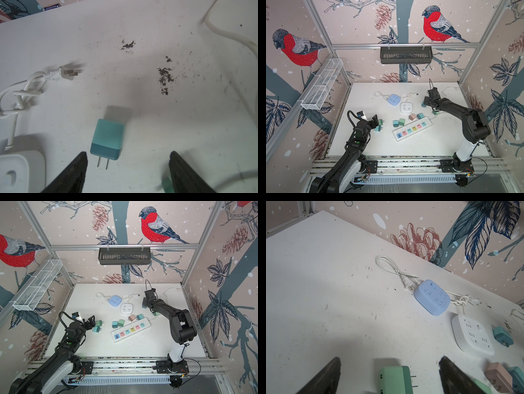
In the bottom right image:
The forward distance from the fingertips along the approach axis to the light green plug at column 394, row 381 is 3.3 cm.
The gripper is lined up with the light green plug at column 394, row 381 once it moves 0.9 cm right and 8.8 cm down.
